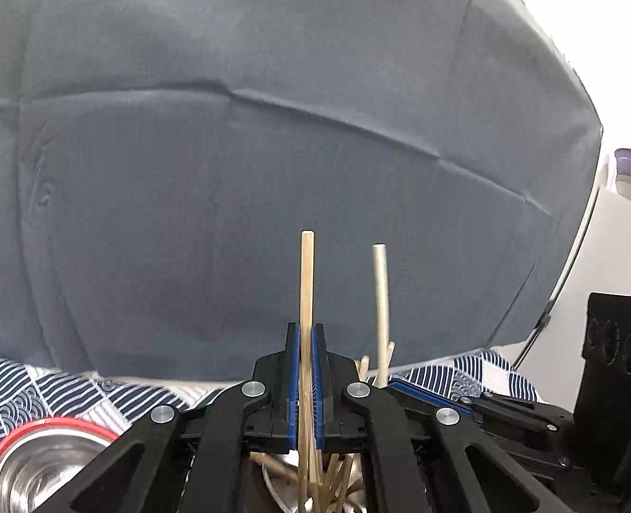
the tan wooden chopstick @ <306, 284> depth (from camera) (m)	0.13
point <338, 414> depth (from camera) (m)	0.07
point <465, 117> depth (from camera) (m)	0.26
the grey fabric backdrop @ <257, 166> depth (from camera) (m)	0.22
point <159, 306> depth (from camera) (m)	0.25
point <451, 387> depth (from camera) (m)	0.42
